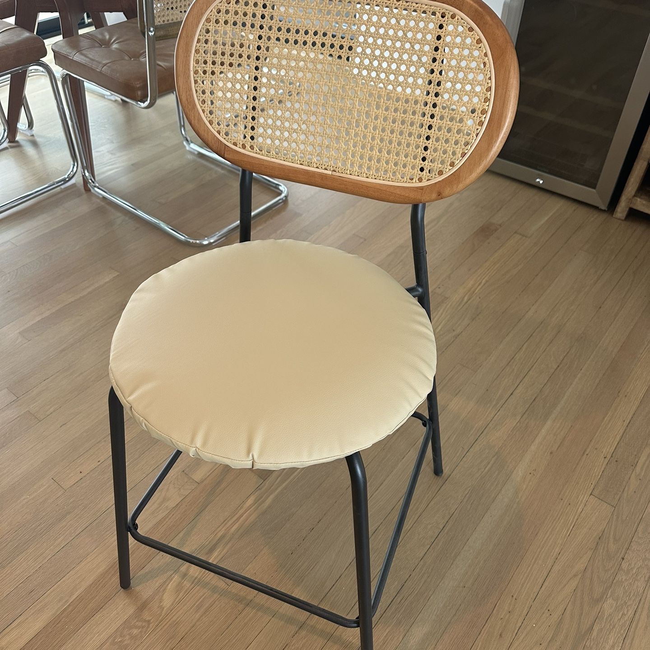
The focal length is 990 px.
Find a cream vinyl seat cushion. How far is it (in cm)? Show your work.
Pixel: (271, 354)
Edge pixels: (112, 357), (435, 351)
Apparent size = sqrt((435 - 112)^2 + (357 - 351)^2) = 323 px
Actual size: about 41.9 cm
Distance = focal length * actual size / apparent size = 990 * 41.9 / 323 = 128.4 cm
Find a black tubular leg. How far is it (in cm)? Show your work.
Pixel: (426, 305)
Edge pixels: (416, 203), (438, 474)
Apparent size = sqrt((438 - 416)^2 + (474 - 203)^2) = 272 px
Actual size: about 40.2 cm
Distance = focal length * actual size / apparent size = 990 * 40.2 / 272 = 146.3 cm
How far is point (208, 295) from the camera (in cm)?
136.0
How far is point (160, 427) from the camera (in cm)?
121.4
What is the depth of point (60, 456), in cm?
178.6
